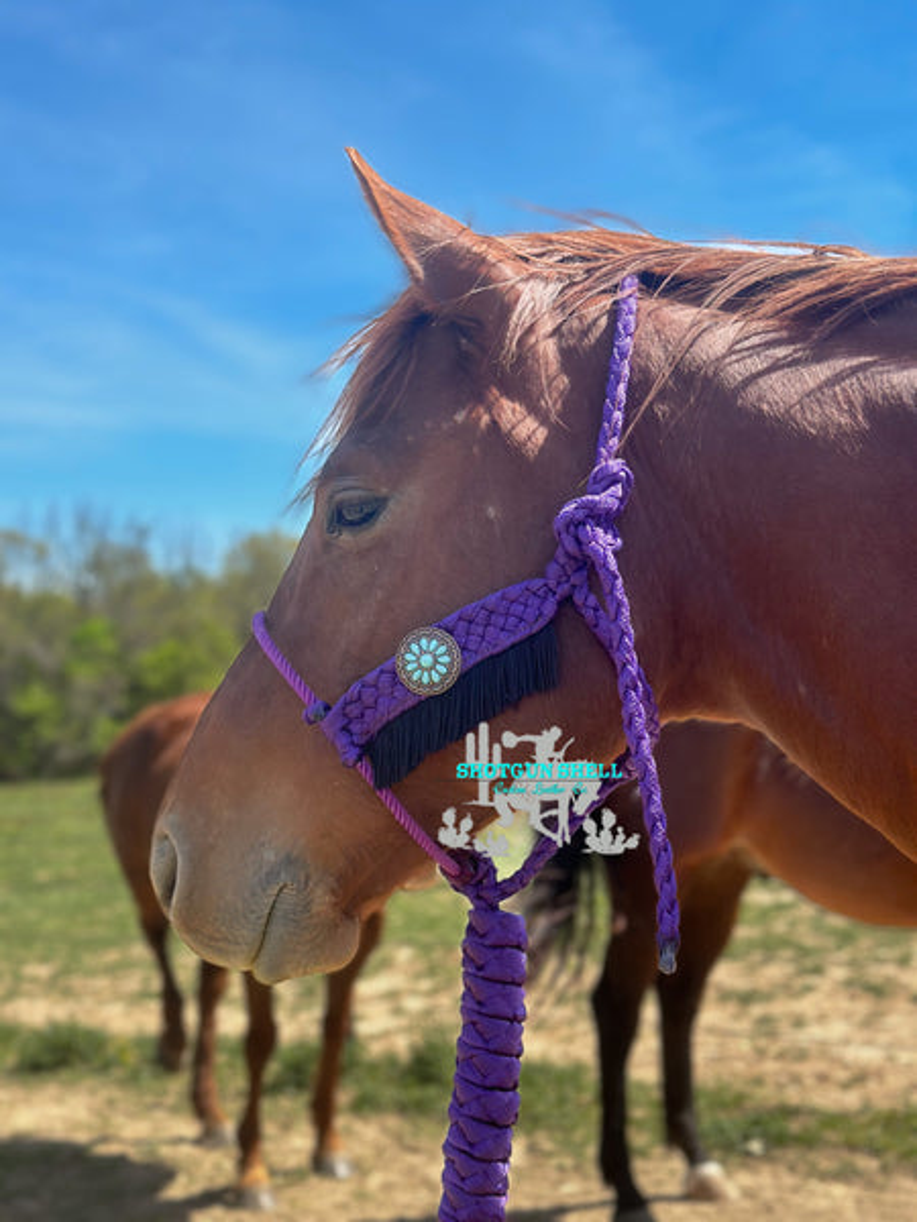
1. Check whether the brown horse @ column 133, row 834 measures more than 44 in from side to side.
no
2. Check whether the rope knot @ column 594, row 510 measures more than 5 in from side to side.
no
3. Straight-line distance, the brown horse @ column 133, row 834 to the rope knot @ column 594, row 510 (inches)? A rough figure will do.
98 in
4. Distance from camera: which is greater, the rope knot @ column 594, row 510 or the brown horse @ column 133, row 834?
the brown horse
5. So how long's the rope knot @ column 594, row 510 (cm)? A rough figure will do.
10 cm
